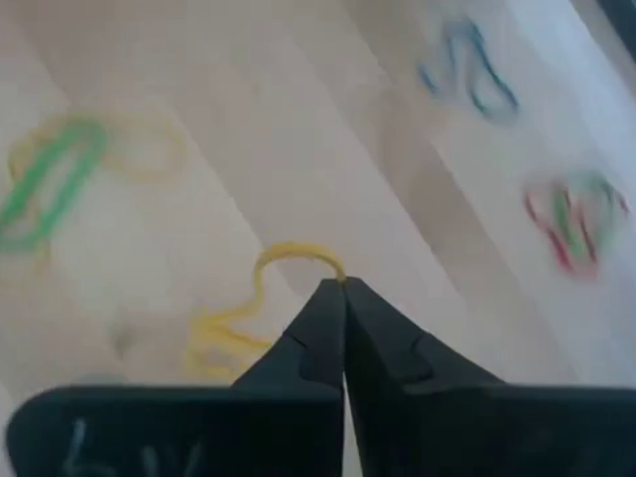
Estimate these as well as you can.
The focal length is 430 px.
distance camera to the surface at 16,447: 0.034 m
the surface at 390,422 or the surface at 603,44 farther away: The surface at 603,44
the surface at 90,248 ↔ the surface at 501,195 distance: 0.272 m
the surface at 501,195 or the surface at 90,248 nearer camera: The surface at 90,248
the surface at 603,44 / the surface at 616,45 distance: 0.017 m
camera-to-surface at 616,45 distance: 0.402 m
estimated depth of the surface at 412,98: 0.306 m
